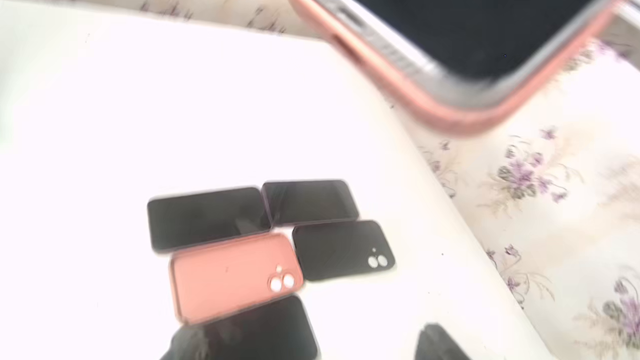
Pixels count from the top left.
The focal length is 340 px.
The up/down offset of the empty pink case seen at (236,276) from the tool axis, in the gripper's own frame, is 0.222 m down.
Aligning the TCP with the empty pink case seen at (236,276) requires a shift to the left.
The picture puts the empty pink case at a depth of 0.402 m.
